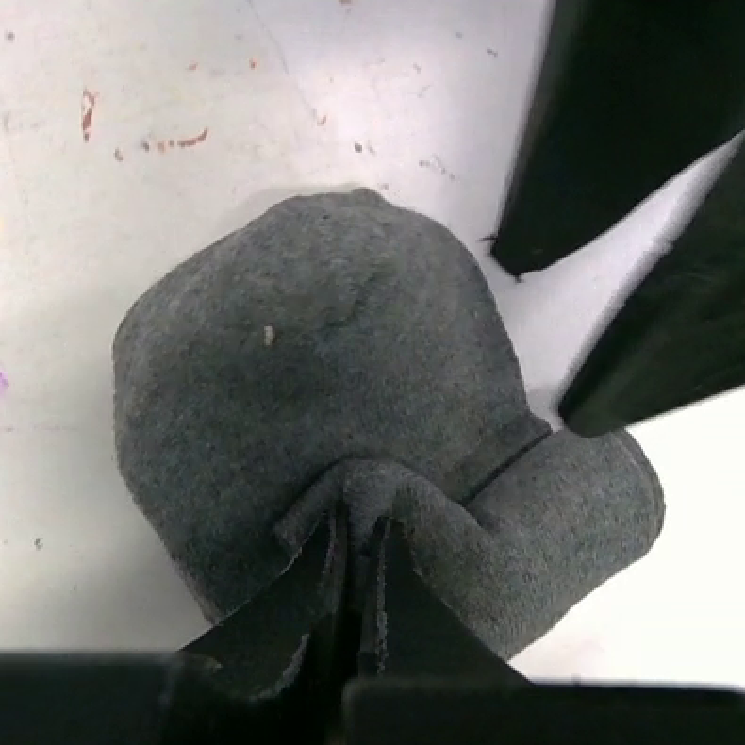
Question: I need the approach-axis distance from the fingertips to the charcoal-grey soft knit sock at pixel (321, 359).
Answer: 0.7 inches.

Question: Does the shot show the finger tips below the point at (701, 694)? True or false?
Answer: False.

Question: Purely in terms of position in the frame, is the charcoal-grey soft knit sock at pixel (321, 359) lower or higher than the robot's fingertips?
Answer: Higher.

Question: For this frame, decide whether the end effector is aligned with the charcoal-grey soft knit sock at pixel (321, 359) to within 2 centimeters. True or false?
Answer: False.

